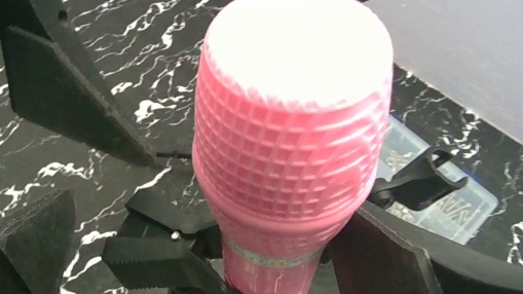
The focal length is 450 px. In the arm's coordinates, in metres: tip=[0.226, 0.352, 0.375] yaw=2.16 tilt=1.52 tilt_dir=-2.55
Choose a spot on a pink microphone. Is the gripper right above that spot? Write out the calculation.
Pink microphone: at (292, 97)
Spot straight below the gripper: (198, 197)
Error right in the image ~ 0.013 m
Error up in the image ~ -0.020 m, ignoring height (the point only appears above the landing spot because of the viewpoint)
Image right, in the arm's axes = (cos(yaw), sin(yaw)) = (cos(2.16), sin(2.16)) = (-0.556, 0.831)
Image up, in the arm's axes = (-sin(yaw), cos(yaw)) = (-0.831, -0.556)
Move = error right * image right + error up * image up = 0.013 * (-0.556, 0.831) + (-0.020) * (-0.831, -0.556) = (0.009, 0.022) m
Target = tip + move = (0.226, 0.352) + (0.009, 0.022) = (0.235, 0.374) m
Distance to move = sqrt(0.009**2 + 0.022**2) = 0.024 m
Lined up (within 0.02 m)? 0.024 >= 0.02, so no
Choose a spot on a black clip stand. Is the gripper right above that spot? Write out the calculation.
Black clip stand: at (159, 253)
Spot straight below the gripper: (198, 197)
Error right in the image ~ -0.013 m
Error up in the image ~ -0.002 m
Image right, in the arm's axes = (cos(yaw), sin(yaw)) = (cos(2.16), sin(2.16)) = (-0.556, 0.831)
Image up, in the arm's axes = (-sin(yaw), cos(yaw)) = (-0.831, -0.556)
Move = error right * image right + error up * image up = -0.013 * (-0.556, 0.831) + (-0.002) * (-0.831, -0.556) = (0.009, -0.010) m
Target = tip + move = (0.226, 0.352) + (0.009, -0.010) = (0.235, 0.342) m
Distance to move = sqrt(0.009**2 + (-0.010)**2) = 0.013 m
Lined up (within 0.02 m)? 0.013 < 0.02, so yes
